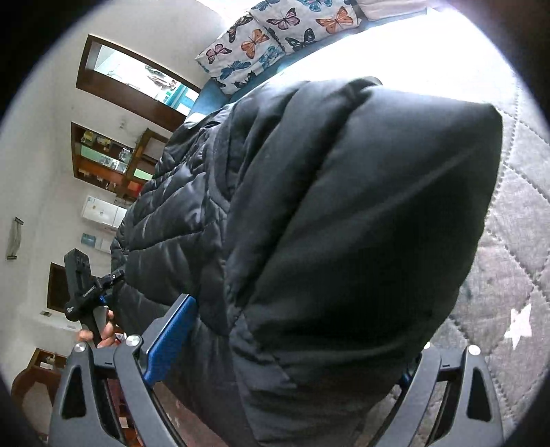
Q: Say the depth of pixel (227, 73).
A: ~1369 millimetres
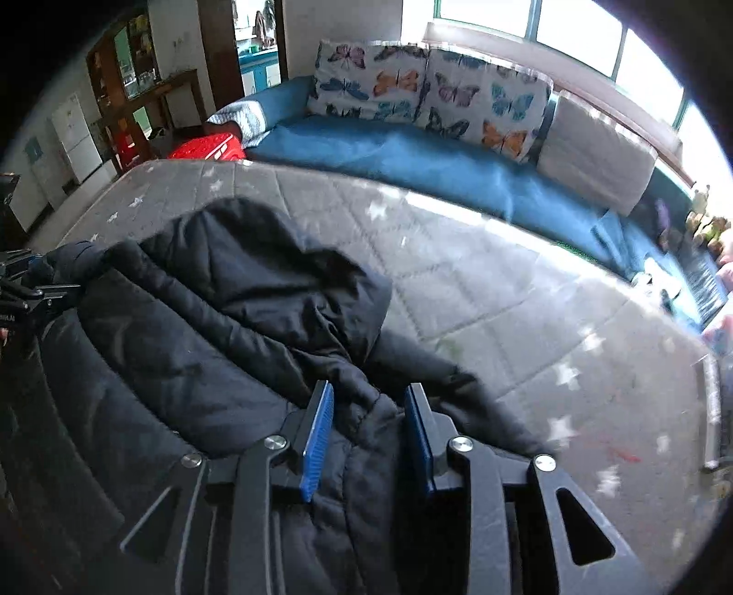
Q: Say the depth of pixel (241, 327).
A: ~157 millimetres
